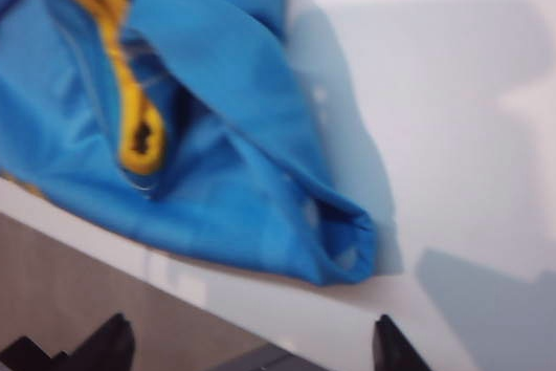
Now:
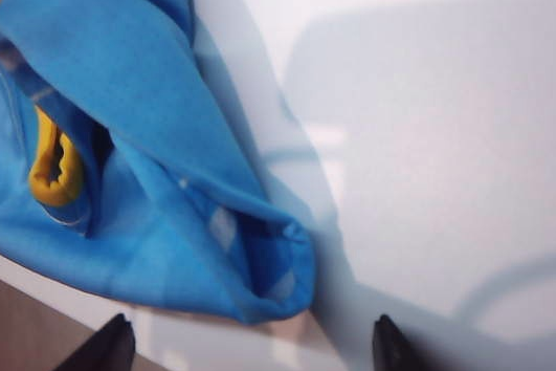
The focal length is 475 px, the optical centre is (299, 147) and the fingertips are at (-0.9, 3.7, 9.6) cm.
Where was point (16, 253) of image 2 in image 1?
[79, 207]
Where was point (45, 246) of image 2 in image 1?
[111, 204]
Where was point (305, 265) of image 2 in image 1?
[369, 247]
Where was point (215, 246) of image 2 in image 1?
[308, 229]
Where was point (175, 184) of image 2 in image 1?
[280, 177]
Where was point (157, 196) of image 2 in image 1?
[266, 185]
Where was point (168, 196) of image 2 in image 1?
[274, 186]
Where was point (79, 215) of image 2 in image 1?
[152, 182]
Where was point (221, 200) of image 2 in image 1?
[314, 193]
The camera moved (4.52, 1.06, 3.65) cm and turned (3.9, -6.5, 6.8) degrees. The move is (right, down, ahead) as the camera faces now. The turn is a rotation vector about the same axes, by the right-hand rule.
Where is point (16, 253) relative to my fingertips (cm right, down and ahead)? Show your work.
Match in image 1: (79, 207)
Lens distortion: small
Without the rotation = (79, 207) rotated by (-3.9, 6.5, -6.8) degrees = (149, 259)
Shift in x = 149 − 16 = 133 px
Pixels from centre = 149 − 299 = -150 px
Depth = (focal length × move right − pixels from centre × move ahead) ÷ shift = (475 × 4.52 − (-150) × 3.65) ÷ 133 = (2147 − (-547.5)) ÷ 133 = 2694.5 ÷ 133 = 20.3 cm
Right of the camera = (x − centre x) × depth ÷ focal length = (16 − 299) × 20.3 ÷ 475 = -12.1 cm
Down from the camera = (y − centre y) × depth ÷ focal length = (253 − 147) × 20.3 ÷ 475 = 4.5 cm
Offset = (right, down, depth) − fingertips = (-12.1, 4.5, 20.3) − (-0.9, 3.7, 9.6) = (-11.2, 0.8, 10.7) cm
Would the fingertips close on that exact spot? no
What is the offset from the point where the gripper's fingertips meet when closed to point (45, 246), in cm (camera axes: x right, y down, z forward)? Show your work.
Match in image 1: (111, 204)
Lens distortion: small
Without the rotation = (111, 204) rotated by (-3.9, 6.5, -6.8) degrees = (179, 253)
Shift in x = 179 − 45 = 134 px
Pixels from centre = 179 − 299 = -120 px
Depth = (focal length × move right − pixels from centre × move ahead) ÷ shift = (475 × 4.52 − (-120) × 3.65) ÷ 134 = (2147 − (-438)) ÷ 134 = 2585 ÷ 134 = 19.3 cm
Right of the camera = (x − centre x) × depth ÷ focal length = (45 − 299) × 19.3 ÷ 475 = -10.3 cm
Down from the camera = (y − centre y) × depth ÷ focal length = (246 − 147) × 19.3 ÷ 475 = 4.0 cm
Offset = (right, down, depth) − fingertips = (-10.3, 4.0, 19.3) − (-0.9, 3.7, 9.6) = (-9.4, 0.3, 9.7) cm
Would the fingertips close on that exact spot? no
